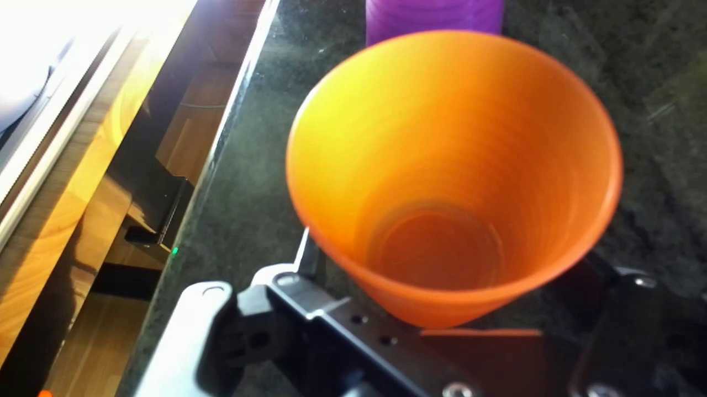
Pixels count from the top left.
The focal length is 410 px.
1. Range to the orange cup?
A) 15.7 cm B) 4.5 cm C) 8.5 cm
A
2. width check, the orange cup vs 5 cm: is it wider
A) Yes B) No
A
